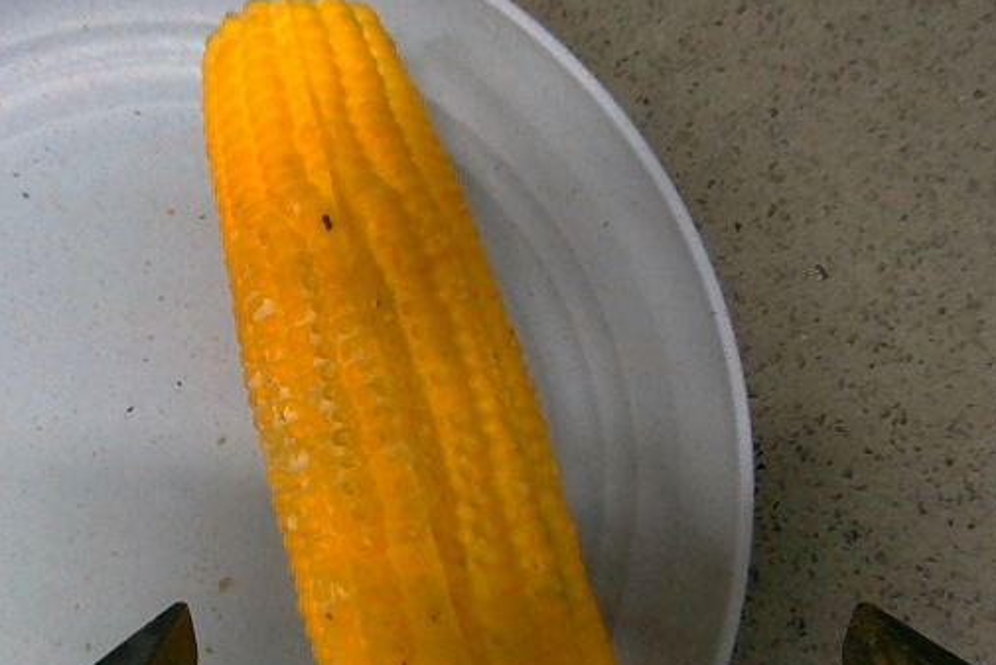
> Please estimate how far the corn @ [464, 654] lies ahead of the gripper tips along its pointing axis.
Around 1.1 cm forward.
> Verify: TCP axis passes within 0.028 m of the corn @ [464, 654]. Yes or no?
Yes.
